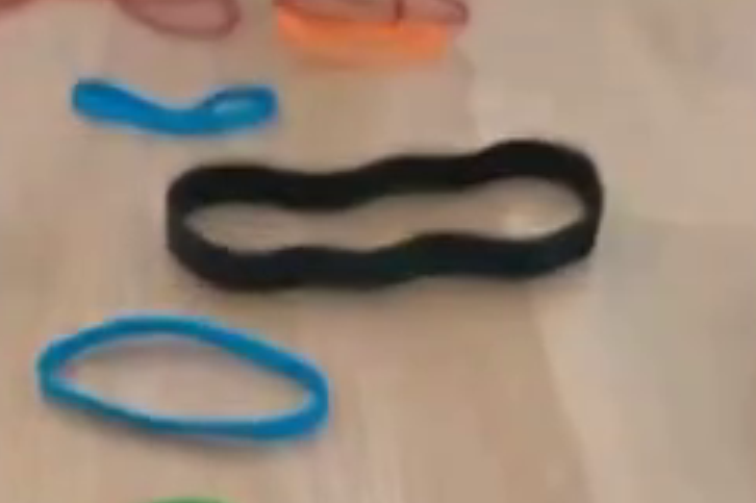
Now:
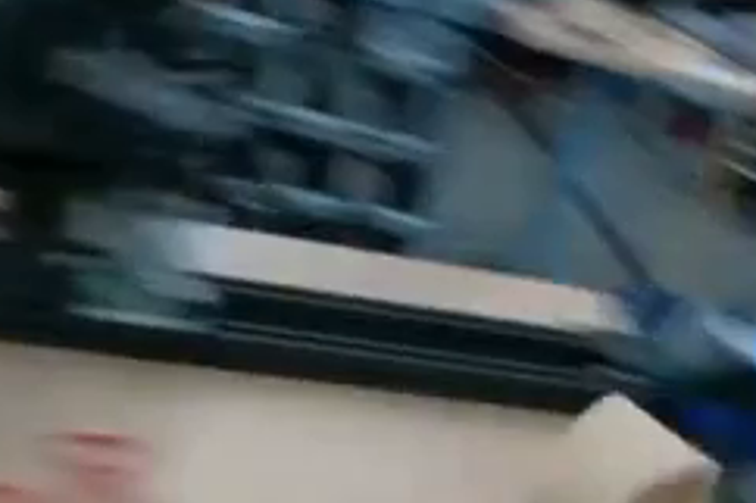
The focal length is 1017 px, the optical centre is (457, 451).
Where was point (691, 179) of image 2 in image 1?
out of view
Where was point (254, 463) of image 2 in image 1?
out of view
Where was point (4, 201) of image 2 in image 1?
out of view
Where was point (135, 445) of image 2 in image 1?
out of view
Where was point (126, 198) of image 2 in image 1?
out of view
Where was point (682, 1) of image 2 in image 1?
out of view
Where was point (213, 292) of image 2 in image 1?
out of view
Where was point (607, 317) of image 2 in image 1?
out of view
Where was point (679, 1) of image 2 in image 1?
out of view
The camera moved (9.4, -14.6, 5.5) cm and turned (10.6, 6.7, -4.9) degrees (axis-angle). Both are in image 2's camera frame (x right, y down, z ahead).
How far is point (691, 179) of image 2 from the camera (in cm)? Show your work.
In image 1: out of view, so can't triangulate
Estimated depth ~ 354.2 cm
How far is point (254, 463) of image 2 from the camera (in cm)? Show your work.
In image 1: out of view, so can't triangulate
Estimated depth ~ 49.0 cm
